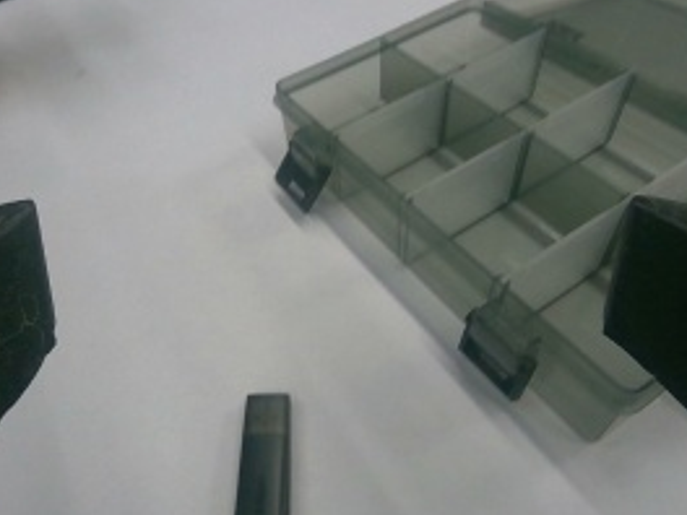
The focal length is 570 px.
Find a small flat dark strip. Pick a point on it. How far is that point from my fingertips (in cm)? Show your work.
Where the fingertips would meet: at (332, 261), depth: about 11.2 cm
Small flat dark strip: at (261, 464), depth: about 18.4 cm
Forward = object depth - fingertip depth = 18.4 - 11.2 = 7.2 cm
Right of the fingertips: about -1.7 cm
Down from the fingertips: about 7.0 cm
Straight-line distance = sqrt(forward^2 + right^2 + down^2) = sqrt(7.2^2 + (-1.7)^2 + 7.0^2) = 10.2 cm
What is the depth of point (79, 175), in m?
0.307
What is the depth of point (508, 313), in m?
0.180
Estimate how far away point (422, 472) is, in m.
0.186
